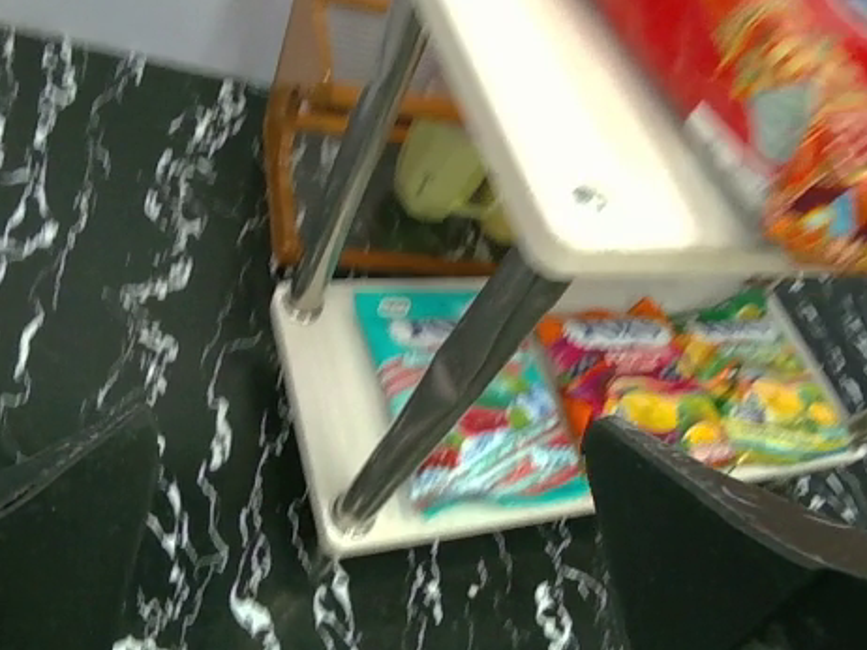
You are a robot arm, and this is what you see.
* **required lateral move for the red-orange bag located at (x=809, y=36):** Right
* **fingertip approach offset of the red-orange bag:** 14.3 cm
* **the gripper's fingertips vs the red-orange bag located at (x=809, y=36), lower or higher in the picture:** Lower
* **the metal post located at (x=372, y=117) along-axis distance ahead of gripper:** 25.1 cm
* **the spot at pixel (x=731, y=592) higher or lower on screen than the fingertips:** Lower
